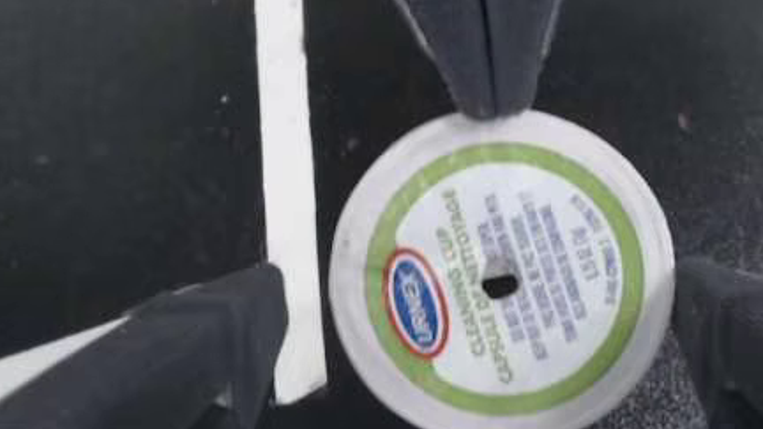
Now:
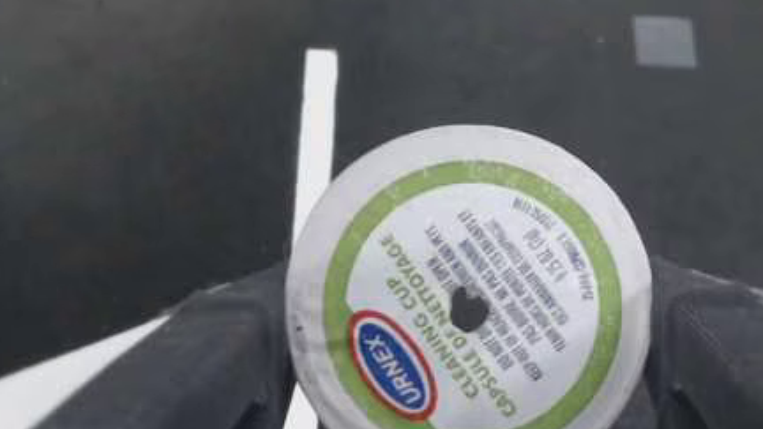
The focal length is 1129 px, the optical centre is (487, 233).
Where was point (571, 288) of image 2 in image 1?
moved
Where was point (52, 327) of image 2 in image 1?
out of view
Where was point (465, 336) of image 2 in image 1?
moved
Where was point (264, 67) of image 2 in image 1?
out of view
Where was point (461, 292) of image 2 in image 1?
moved
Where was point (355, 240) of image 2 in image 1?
moved
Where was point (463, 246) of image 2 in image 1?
moved
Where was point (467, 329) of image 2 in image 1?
moved
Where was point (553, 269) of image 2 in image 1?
moved
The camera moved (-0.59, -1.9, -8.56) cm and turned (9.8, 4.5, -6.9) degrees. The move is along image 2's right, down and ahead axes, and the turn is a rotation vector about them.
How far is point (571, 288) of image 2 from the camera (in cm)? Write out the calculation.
Same point in image 1: it moved, so can't triangulate
Depth ≈ 11.6 cm
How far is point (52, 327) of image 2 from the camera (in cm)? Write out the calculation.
Same point in image 1: out of view, so can't triangulate
Depth ≈ 28.7 cm
